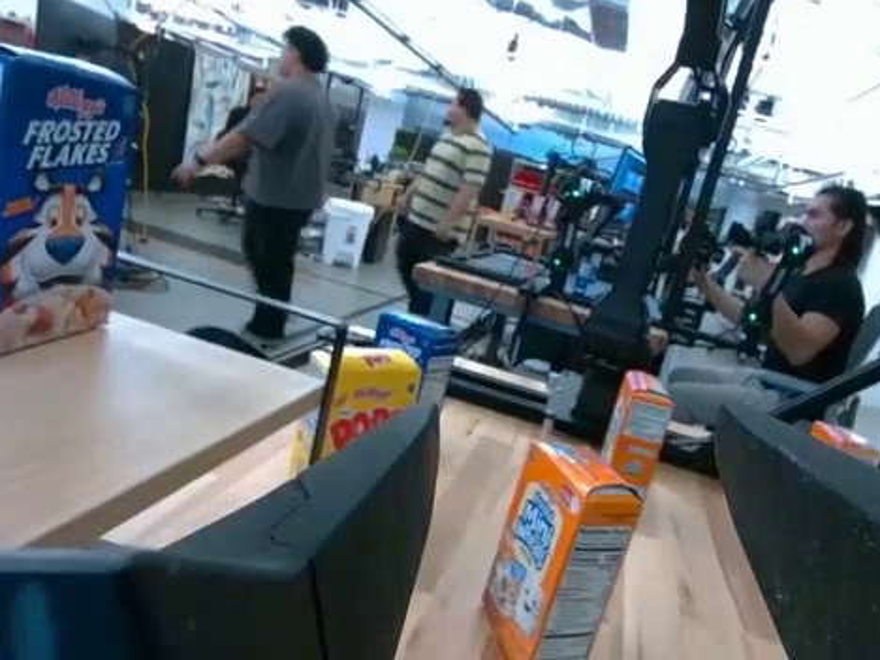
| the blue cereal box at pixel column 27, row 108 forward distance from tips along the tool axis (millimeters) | 153 |
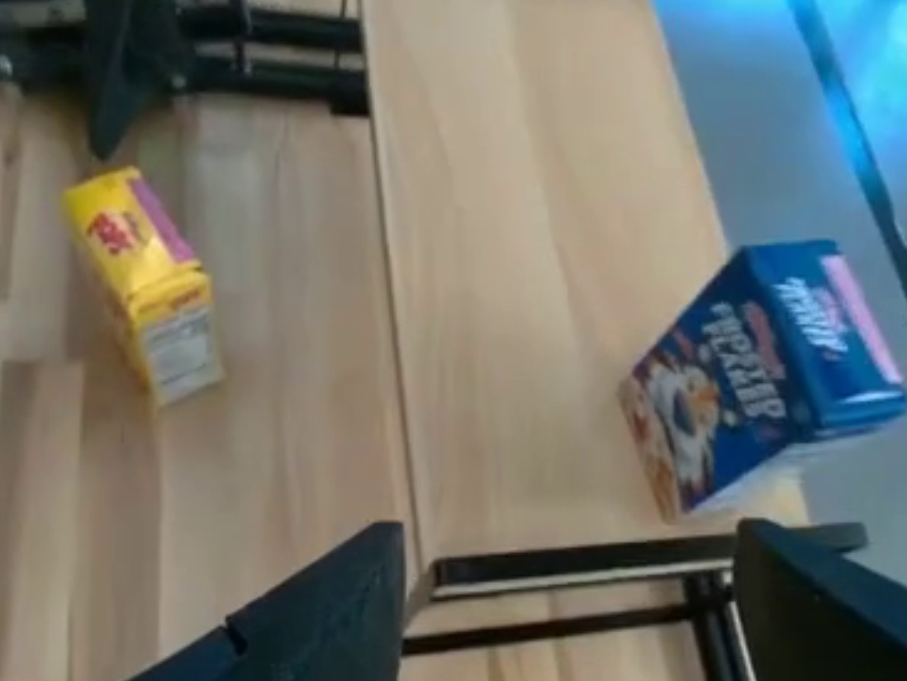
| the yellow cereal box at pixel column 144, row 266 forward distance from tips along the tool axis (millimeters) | 285 |
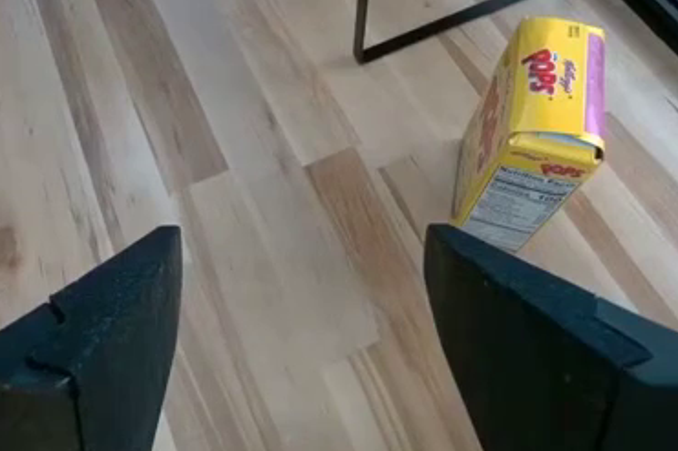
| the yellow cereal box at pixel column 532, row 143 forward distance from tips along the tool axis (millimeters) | 144 |
